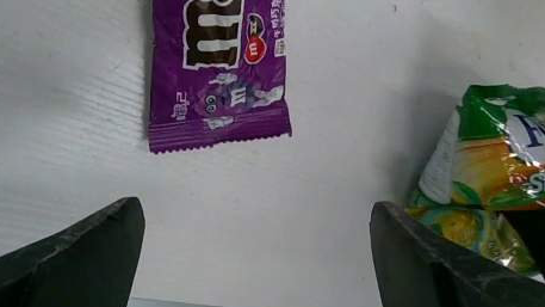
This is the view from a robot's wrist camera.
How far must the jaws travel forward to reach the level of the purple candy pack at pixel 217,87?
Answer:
2.4 in.
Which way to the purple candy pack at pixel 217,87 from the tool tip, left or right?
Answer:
I'd say left.
